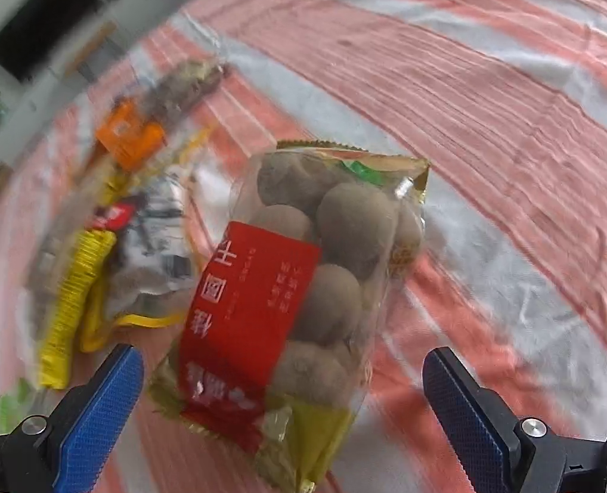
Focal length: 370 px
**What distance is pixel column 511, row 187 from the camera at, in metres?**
0.136 m

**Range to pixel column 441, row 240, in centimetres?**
14.1 cm

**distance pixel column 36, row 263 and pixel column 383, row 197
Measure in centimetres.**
21.1 cm

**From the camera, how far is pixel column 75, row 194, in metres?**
0.206 m

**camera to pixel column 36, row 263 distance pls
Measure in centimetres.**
19.0 cm

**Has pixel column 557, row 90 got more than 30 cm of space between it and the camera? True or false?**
False

